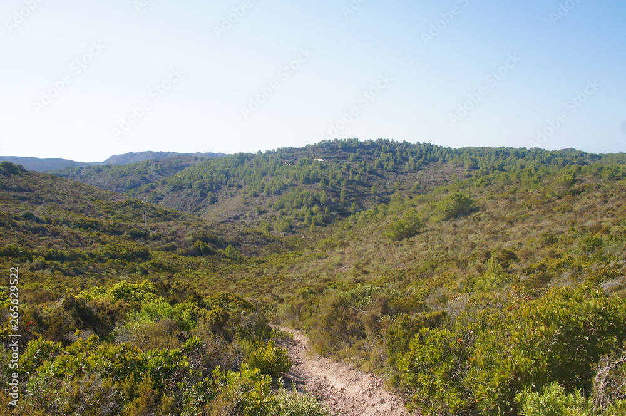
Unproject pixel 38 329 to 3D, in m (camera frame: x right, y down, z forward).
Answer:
(-4.44, 1.96, 4.82)

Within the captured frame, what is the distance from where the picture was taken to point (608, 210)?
15.0 metres

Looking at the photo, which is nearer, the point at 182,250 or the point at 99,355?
the point at 99,355

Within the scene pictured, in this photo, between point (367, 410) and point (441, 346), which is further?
point (367, 410)

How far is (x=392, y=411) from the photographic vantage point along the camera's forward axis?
4.30 m

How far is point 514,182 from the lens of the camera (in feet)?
122

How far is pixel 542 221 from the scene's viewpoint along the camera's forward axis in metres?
17.1

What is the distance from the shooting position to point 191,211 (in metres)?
71.8

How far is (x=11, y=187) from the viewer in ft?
109

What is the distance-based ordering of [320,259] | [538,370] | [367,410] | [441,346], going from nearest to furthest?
[538,370]
[441,346]
[367,410]
[320,259]

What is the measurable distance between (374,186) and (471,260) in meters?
61.1

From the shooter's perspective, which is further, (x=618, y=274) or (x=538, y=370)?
(x=618, y=274)

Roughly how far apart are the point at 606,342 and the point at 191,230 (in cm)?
4069

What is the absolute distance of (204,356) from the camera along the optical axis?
4.39 meters

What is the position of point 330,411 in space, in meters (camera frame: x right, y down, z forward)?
(0.26, 2.99, 4.39)

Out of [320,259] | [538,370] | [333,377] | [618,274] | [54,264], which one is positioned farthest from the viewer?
[320,259]

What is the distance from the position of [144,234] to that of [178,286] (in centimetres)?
2817

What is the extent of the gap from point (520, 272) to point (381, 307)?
5968mm

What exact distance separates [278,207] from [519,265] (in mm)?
58009

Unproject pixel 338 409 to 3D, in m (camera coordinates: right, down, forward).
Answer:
(0.38, 2.99, 4.44)

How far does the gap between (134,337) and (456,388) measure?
15.7 ft

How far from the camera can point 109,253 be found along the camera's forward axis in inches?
940

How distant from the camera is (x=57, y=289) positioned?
11.3 meters
